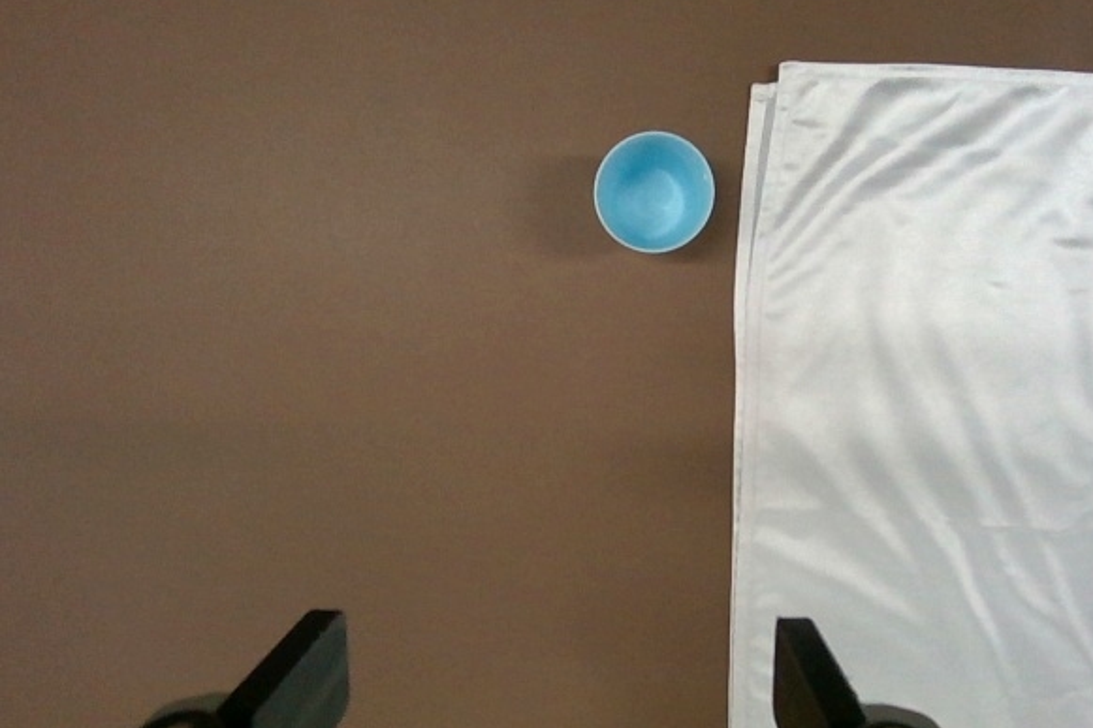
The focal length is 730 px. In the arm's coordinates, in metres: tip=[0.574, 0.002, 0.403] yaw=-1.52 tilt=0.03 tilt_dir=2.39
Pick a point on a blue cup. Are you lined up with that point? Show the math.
Blue cup: at (653, 183)
Where the gripper would land: (607, 396)
Offset right in the image ≈ 0.038 m
Offset up in the image ≈ 0.160 m
Image right, in the arm's axes = (cos(yaw), sin(yaw)) = (cos(-1.52), sin(-1.52)) = (0.051, -0.999)
Image up, in the arm's axes = (-sin(yaw), cos(yaw)) = (0.999, 0.051)
Move = offset right * image right + offset up * image up = 0.038 * (0.051, -0.999) + 0.160 * (0.999, 0.051) = (0.162, -0.030) m
New position = tip + move = (0.574, 0.002) + (0.162, -0.030) = (0.736, -0.028) m
Length of the move = sqrt(0.162^2 + (-0.030)^2) = 0.165 m
Lined up (within 0.02 m)? 0.165 >= 0.02, so no
